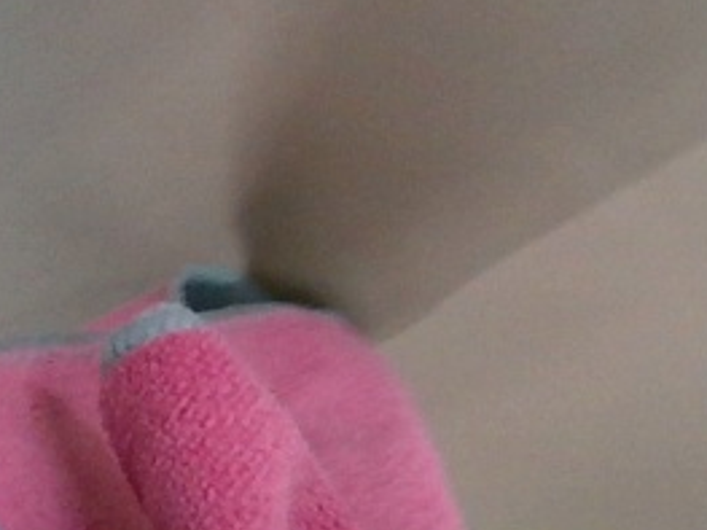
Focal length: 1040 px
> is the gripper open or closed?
i can't tell, since no gripper fingers are clearly visible in the photo.
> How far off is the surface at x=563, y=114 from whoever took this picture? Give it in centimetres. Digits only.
27.9
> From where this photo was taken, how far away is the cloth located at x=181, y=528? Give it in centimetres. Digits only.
14.3
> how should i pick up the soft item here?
pinch a raised fold and lift gently
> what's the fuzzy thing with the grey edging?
it looks like a soft pink cloth, maybe a towel.
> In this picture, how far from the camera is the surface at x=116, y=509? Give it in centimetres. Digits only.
15.5
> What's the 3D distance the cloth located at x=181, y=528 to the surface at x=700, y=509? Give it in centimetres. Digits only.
31.6
